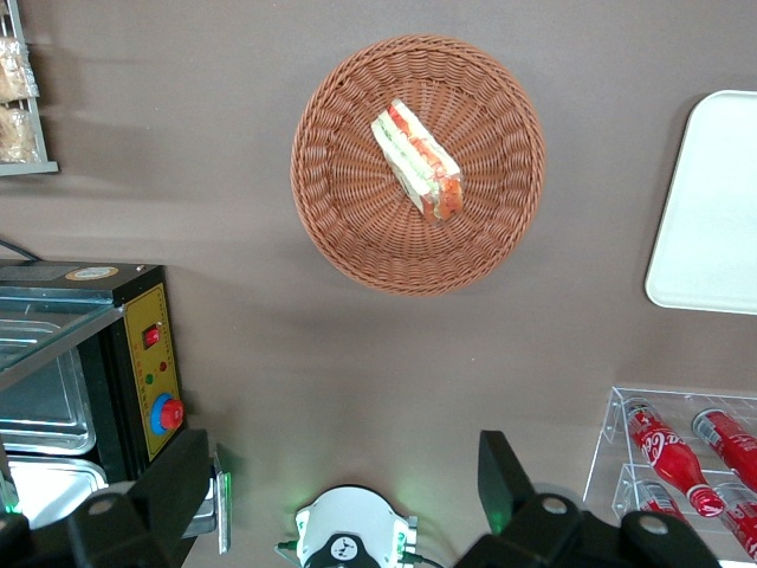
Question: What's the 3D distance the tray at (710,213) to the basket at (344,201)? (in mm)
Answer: 458

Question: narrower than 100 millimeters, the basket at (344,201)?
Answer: No.

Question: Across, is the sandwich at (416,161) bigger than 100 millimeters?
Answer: No.

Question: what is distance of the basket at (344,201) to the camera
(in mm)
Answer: 588

